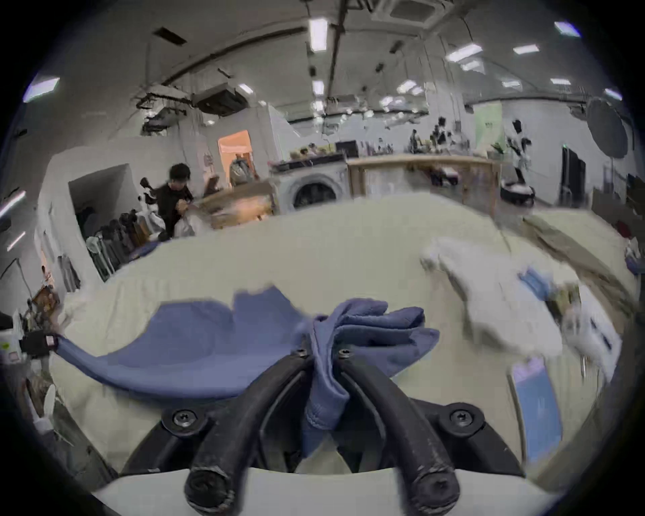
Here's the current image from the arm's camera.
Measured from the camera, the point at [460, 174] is 3.18 m away.
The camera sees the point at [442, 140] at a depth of 2.95 m.
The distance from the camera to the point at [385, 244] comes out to 0.49 m.
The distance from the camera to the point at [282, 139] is 6.08 m.
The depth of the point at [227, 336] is 0.29 m.
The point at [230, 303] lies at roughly 0.39 m from the camera.
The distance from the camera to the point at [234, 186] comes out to 1.58 m.
